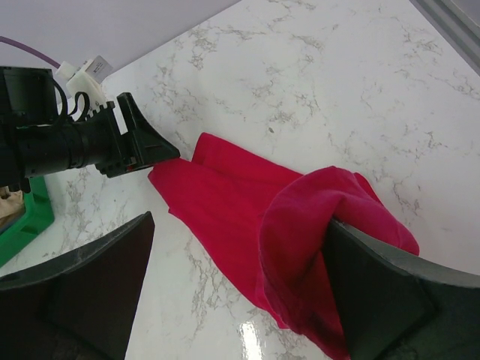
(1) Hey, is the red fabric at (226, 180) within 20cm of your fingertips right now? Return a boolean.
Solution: False
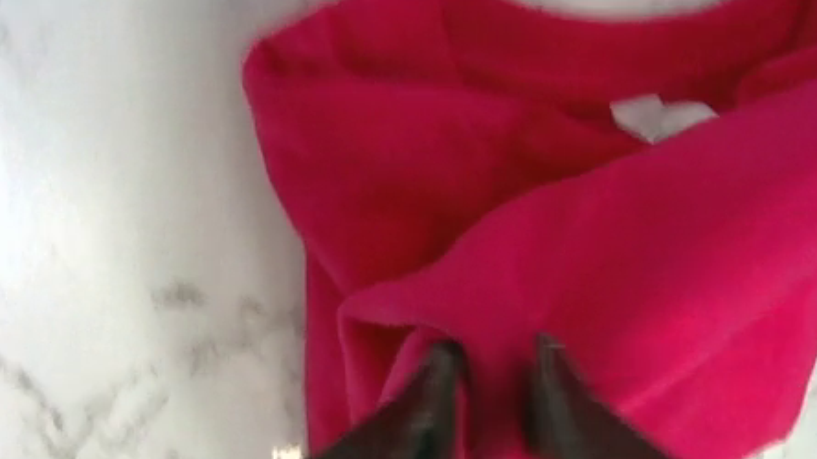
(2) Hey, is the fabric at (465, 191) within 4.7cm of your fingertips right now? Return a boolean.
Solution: False
